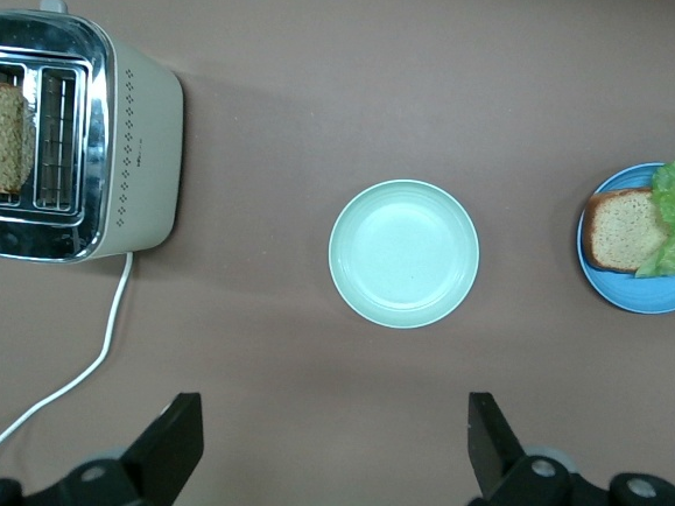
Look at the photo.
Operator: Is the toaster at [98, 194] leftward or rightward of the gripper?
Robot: Left
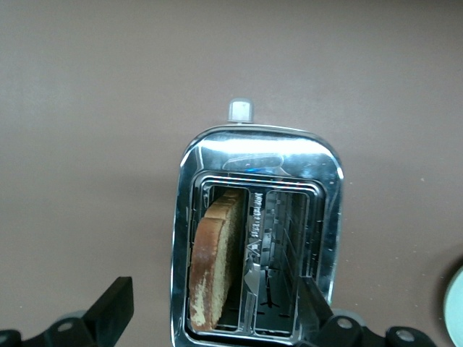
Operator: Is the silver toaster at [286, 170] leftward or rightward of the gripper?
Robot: Right
